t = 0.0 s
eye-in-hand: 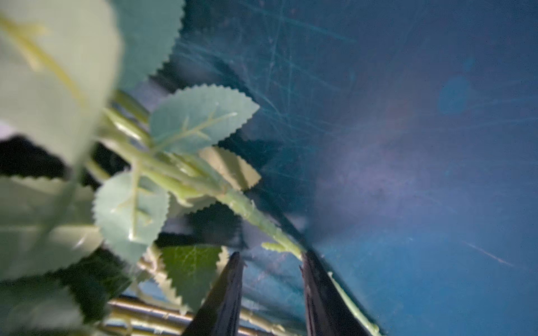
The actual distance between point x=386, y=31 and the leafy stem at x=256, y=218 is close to 7.6 cm.
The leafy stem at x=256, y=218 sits 7.9 cm from the camera.
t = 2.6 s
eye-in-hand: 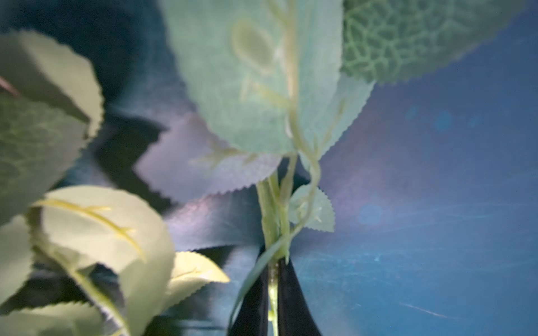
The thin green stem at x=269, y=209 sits 8.0 cm from the camera.
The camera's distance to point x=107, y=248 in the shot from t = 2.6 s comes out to 6.3 cm.
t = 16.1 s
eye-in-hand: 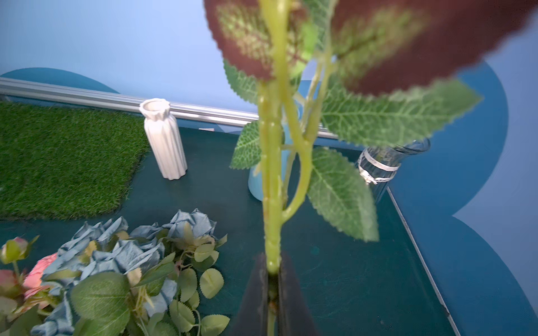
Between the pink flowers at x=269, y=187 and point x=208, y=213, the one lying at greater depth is point x=208, y=213.
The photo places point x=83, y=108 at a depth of 59.3 cm.
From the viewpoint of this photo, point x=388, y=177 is 36.9 cm away.
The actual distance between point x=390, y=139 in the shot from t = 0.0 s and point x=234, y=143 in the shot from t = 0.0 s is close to 6.1 cm.
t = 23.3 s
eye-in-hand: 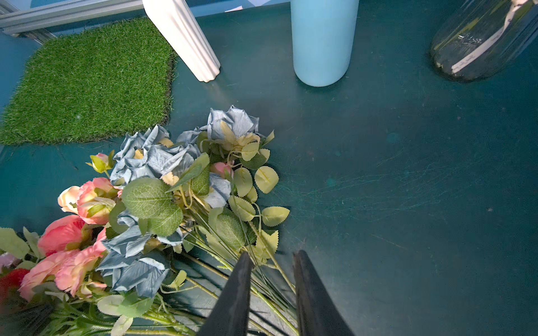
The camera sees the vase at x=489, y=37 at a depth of 22.4 cm.
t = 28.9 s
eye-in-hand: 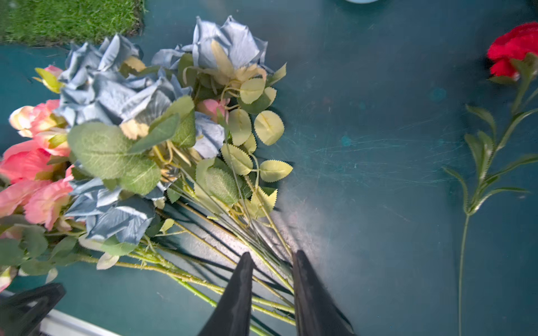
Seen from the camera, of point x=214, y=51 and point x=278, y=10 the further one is point x=278, y=10.
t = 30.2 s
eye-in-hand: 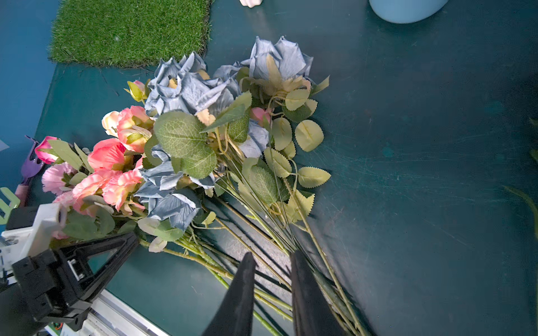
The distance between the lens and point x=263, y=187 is 23.0 cm.
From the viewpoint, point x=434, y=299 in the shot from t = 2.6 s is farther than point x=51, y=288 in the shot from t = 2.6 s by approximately 4.1 cm.
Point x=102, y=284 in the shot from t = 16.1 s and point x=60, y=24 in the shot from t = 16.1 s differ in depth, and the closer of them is point x=102, y=284 in the shot from t = 16.1 s.
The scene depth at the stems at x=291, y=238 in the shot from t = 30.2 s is 24.9 cm.
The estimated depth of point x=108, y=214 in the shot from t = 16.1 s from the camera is 39.4 cm.
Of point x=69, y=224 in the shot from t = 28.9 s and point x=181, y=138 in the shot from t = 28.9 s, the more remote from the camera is point x=69, y=224 in the shot from t = 28.9 s.
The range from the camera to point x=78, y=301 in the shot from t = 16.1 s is 18.9 cm.
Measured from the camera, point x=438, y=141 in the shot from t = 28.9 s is 22.7 cm away.
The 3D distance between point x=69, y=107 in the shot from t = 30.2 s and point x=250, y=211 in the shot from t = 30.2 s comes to 53.0 cm.
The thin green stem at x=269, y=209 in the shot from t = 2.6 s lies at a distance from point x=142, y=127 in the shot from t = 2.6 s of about 5.5 cm.
